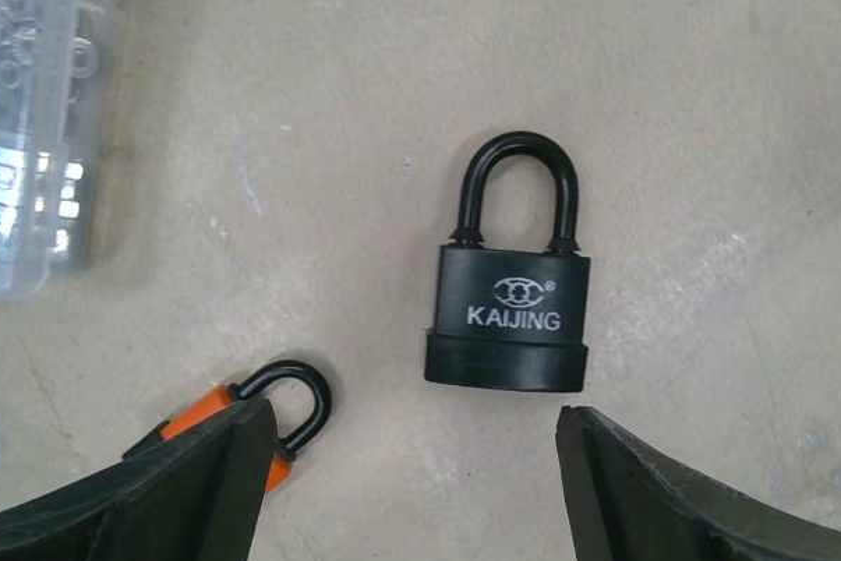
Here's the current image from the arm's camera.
Operator: How long does the black padlock @ (512, 295) measure from end to end?
Robot: It measures roughly 87 millimetres.
Operator: Is the black padlock @ (512, 295)'s width under 100 millimetres?
Robot: Yes.
Operator: How long would a straight line from the black padlock @ (512, 295) to the orange padlock @ (282, 369) be?
Robot: Somewhere around 87 millimetres.
